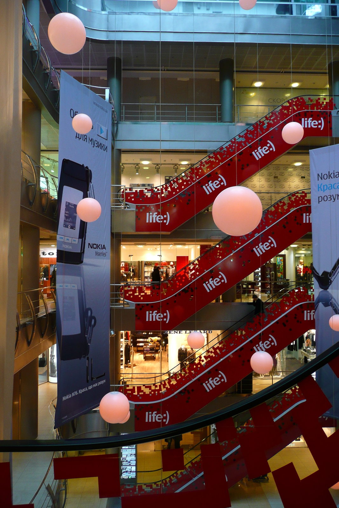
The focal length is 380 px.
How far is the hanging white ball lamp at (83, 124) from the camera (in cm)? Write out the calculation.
Edges: (82, 113), (82, 134)
Real size ≈ 29.2 cm
Size in pixels = 134 − 113 = 21 px
Depth = focal length × real size / size in pixels = 380 × 29.2 / 21 = 528.4 cm
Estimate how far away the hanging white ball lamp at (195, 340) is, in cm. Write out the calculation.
Edges: (187, 340), (204, 340)
Real size ≈ 29.7 cm
Size in pixels = 204 − 187 = 17 px
Depth = focal length × real size / size in pixels = 380 × 29.7 / 17 = 663.9 cm
